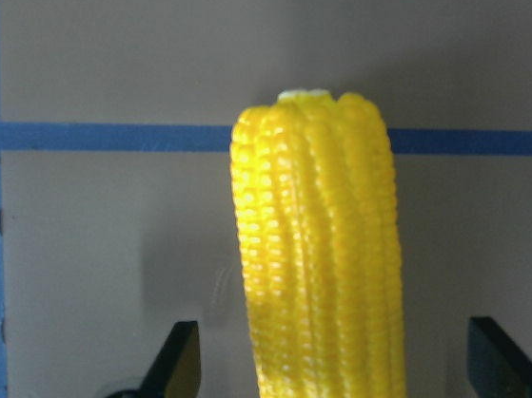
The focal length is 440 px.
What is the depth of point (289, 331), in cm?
12.9
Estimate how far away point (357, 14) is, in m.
0.168
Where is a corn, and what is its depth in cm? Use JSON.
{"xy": [313, 169], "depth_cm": 12.2}
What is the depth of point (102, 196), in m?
0.164
